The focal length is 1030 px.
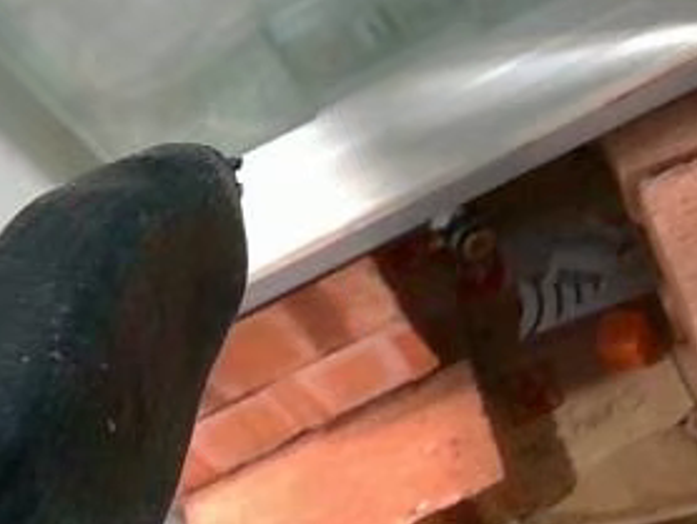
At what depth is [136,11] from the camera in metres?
0.539

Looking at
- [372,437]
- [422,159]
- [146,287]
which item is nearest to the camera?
[146,287]

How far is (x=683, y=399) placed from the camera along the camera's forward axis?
66.4 cm

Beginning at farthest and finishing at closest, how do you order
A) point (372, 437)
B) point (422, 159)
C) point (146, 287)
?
point (372, 437) → point (422, 159) → point (146, 287)

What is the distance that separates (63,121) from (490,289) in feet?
1.118

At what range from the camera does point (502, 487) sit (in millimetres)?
643

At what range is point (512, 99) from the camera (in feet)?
1.810

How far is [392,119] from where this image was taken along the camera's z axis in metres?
0.580

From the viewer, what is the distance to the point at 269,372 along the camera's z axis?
0.653 meters

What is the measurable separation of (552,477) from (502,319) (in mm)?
127

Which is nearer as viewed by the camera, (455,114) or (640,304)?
(455,114)

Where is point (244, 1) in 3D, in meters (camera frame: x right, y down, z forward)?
(-0.055, -0.139, 0.550)

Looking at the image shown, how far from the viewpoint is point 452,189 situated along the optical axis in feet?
1.810

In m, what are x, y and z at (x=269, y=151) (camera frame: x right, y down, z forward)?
(-0.045, -0.064, 0.605)

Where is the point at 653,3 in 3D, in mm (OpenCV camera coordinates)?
(167, -142, 544)

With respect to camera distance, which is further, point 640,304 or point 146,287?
point 640,304

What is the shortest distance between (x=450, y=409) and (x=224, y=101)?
242mm

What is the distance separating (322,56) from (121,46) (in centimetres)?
10.7

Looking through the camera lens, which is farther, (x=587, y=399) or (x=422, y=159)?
(x=587, y=399)

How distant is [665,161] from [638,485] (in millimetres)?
220

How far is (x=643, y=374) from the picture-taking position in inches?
27.11

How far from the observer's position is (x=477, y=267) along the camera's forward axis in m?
0.791

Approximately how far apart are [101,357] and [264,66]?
521 mm
